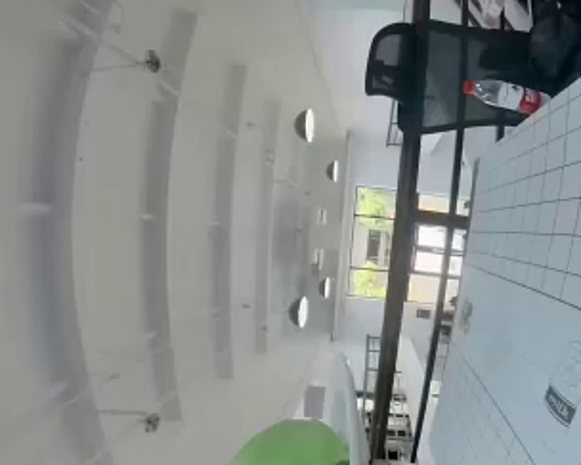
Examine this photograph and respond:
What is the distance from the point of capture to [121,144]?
3.11 m

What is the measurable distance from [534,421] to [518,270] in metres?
0.34

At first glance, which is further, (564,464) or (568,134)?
(568,134)

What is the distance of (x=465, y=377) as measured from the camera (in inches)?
27.26

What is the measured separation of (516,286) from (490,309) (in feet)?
0.49

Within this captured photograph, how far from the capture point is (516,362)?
1.437 ft

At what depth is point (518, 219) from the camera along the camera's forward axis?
566mm

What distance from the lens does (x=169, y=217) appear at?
3762 mm

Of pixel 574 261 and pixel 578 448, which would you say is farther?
pixel 574 261

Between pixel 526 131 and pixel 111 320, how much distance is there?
3595 mm

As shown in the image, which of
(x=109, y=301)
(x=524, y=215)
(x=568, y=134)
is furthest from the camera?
(x=109, y=301)

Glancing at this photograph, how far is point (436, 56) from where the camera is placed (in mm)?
940

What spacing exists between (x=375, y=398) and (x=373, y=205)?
5.85 m

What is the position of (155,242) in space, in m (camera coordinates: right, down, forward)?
(-1.667, 0.066, 3.670)

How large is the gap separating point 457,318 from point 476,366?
0.26 m

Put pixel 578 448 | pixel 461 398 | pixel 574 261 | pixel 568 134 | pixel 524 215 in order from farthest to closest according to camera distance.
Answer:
pixel 461 398 > pixel 524 215 > pixel 568 134 > pixel 574 261 > pixel 578 448

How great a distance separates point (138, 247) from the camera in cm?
340.5

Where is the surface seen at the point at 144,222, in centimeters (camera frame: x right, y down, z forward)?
(-172.6, -16.6, 351.3)

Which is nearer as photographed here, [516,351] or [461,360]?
[516,351]

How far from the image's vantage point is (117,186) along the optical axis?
3.10 meters

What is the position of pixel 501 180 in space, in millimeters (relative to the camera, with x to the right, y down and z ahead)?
(575, -180, 701)

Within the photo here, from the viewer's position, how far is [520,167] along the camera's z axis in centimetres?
59.0

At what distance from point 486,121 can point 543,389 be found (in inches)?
34.68
